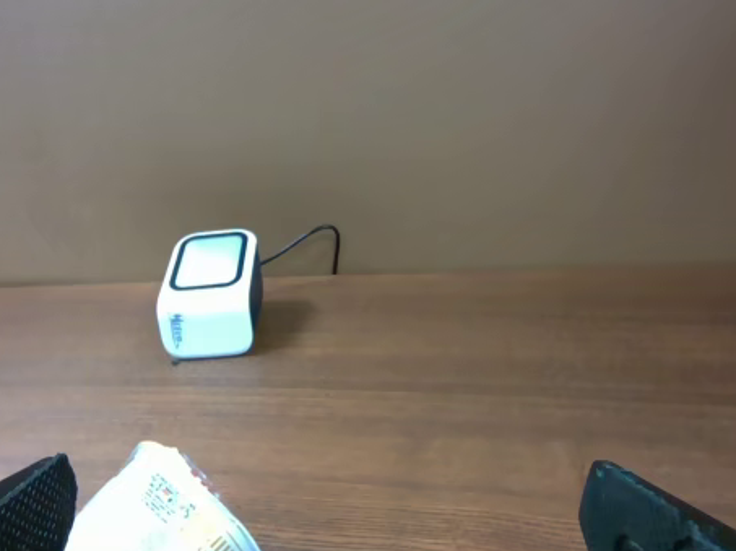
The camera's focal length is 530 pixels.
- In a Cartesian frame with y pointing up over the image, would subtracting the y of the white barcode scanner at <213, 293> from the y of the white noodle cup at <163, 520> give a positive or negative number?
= negative
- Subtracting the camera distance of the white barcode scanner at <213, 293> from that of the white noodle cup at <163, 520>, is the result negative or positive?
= negative
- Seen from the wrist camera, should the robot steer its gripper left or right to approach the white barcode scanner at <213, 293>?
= left
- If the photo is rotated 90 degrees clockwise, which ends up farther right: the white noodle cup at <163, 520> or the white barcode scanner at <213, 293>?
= the white barcode scanner
